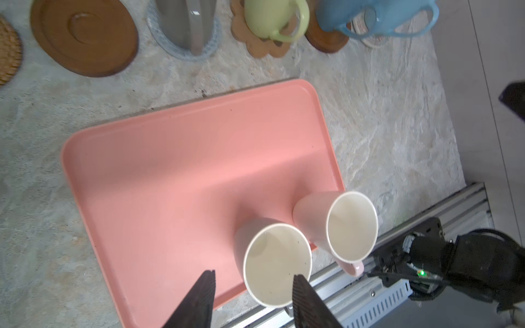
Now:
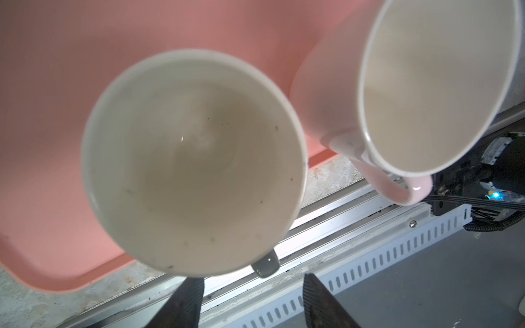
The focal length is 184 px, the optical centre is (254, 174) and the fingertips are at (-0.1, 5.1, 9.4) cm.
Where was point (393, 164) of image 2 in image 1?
[342, 257]
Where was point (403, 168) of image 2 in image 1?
[347, 259]
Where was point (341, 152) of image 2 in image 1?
[320, 247]
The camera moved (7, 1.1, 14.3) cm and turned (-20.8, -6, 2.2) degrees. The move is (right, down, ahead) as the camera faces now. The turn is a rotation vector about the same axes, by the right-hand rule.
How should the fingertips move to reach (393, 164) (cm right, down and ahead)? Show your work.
Match in image 1: (342, 257)
Lens distortion: small, but non-square pixels can throw off triangulation
Estimated depth ≈ 8.8 cm
Right of the camera = (x - centre x) * depth / focal length = (393 - 254) * 8.8 / 184 = 6.6 cm
Down from the camera = (y - centre y) * depth / focal length = (164 - 174) * 8.8 / 184 = -0.5 cm
Offset = (right, down, depth) - fingertips = (6.6, -0.5, 8.8) - (-0.1, 5.1, 9.4) = (6.7, -5.6, -0.6) cm
Would the fingertips close on that exact spot? no
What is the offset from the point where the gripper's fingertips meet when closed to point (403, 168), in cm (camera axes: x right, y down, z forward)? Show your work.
Match in image 1: (347, 259)
Lens distortion: small, but non-square pixels can throw off triangulation
Estimated depth ≈ 8.8 cm
Right of the camera = (x - centre x) * depth / focal length = (403 - 254) * 8.8 / 184 = 7.1 cm
Down from the camera = (y - centre y) * depth / focal length = (168 - 174) * 8.8 / 184 = -0.3 cm
Offset = (right, down, depth) - fingertips = (7.1, -0.3, 8.8) - (-0.1, 5.1, 9.4) = (7.2, -5.4, -0.6) cm
Would the fingertips close on that exact spot? no
